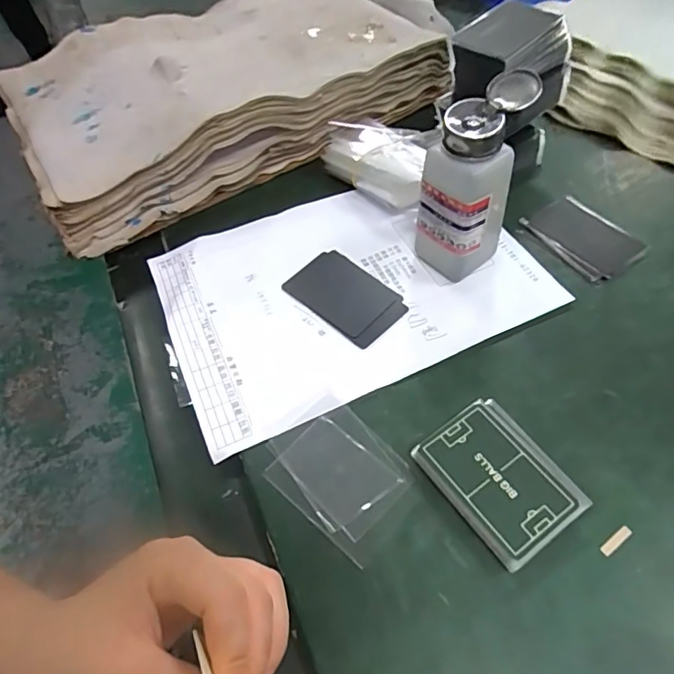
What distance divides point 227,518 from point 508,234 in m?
0.322

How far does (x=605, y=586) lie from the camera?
0.275 meters

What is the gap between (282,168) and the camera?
0.512 meters

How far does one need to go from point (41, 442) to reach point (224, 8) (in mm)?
1083

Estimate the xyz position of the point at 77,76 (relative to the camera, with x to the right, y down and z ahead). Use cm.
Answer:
(-25.8, -26.0, 51.3)

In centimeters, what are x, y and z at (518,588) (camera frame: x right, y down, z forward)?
(10.2, 14.1, 27.8)

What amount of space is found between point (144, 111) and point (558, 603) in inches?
19.78

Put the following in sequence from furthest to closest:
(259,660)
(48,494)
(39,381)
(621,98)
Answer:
(39,381), (48,494), (621,98), (259,660)

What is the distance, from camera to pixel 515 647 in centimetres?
26.3

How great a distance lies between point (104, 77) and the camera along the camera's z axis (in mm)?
505

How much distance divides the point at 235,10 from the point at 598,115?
426 mm

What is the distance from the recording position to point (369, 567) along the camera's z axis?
29.2 cm

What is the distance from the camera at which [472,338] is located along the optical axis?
37.6 cm

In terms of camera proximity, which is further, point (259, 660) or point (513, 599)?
point (513, 599)

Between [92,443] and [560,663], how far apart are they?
120.4 cm

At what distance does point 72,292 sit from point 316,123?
125.5 centimetres

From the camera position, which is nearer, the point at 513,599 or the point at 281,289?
the point at 513,599

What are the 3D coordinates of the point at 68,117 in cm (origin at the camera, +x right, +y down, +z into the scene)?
(-25.8, -21.1, 49.4)

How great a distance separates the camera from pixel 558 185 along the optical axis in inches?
18.56

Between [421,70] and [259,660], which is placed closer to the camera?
[259,660]

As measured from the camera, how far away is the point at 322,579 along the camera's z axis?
0.290 m

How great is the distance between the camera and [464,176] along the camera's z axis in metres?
0.344

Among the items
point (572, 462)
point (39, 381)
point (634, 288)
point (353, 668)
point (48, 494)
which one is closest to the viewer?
point (353, 668)
